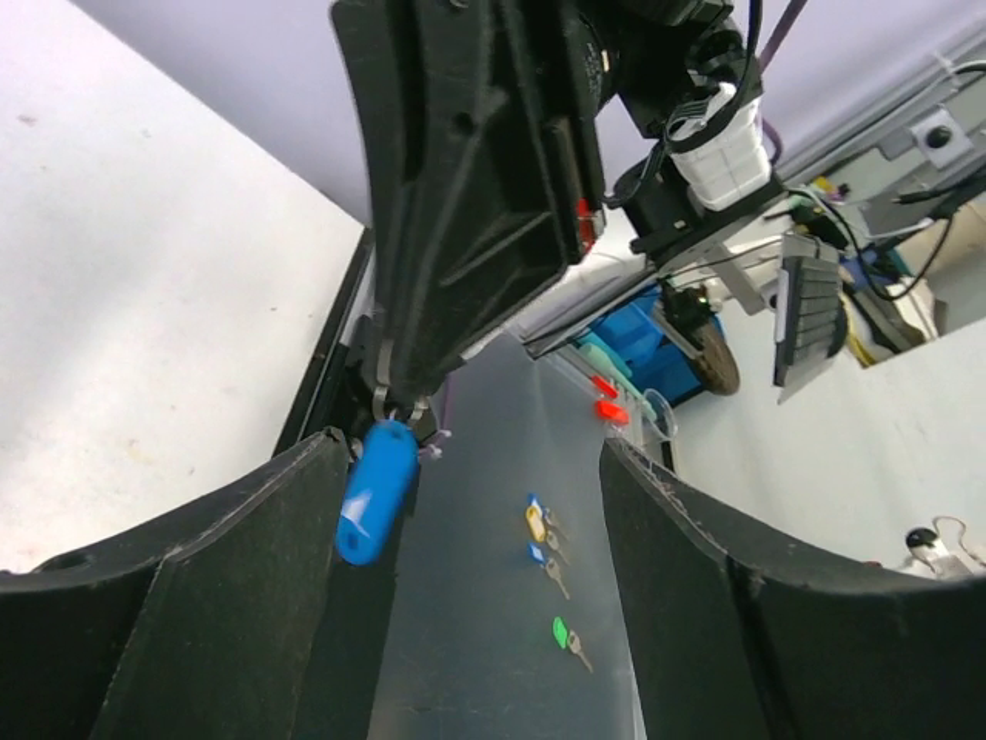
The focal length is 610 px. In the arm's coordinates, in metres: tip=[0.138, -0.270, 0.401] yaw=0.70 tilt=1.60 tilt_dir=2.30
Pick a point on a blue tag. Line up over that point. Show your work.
Blue tag: at (381, 478)
Spot straight below the gripper: (42, 712)
Gap right in the image ~ 0.001 m
Gap up in the image ~ 0.011 m
Image right, in the arm's axes = (cos(yaw), sin(yaw)) = (cos(0.70), sin(0.70)) = (0.765, 0.644)
Image up, in the arm's axes = (-sin(yaw), cos(yaw)) = (-0.644, 0.765)
Move = gap right * image right + gap up * image up = 0.001 * (0.765, 0.644) + 0.011 * (-0.644, 0.765) = (-0.006, 0.009) m
Target = tip + move = (0.138, -0.270) + (-0.006, 0.009) = (0.132, -0.261) m
Length of the move = sqrt((-0.006)**2 + 0.009**2) = 0.011 m
Lined up before the move (within 0.02 m)? 0.011 < 0.02, so yes
